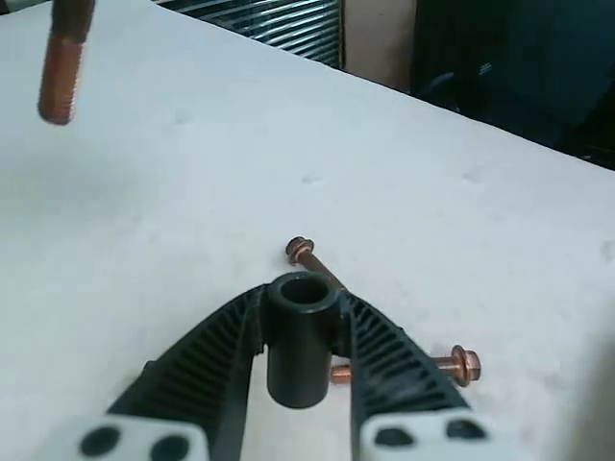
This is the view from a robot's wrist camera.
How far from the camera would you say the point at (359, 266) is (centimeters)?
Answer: 26.1 cm
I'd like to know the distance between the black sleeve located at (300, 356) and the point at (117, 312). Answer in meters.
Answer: 0.147 m
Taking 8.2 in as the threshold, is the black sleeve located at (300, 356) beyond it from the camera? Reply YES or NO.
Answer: NO
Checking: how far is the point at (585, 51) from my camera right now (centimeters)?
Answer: 49.6 cm
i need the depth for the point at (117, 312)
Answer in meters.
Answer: 0.230 m
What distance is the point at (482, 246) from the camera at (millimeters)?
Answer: 280 mm
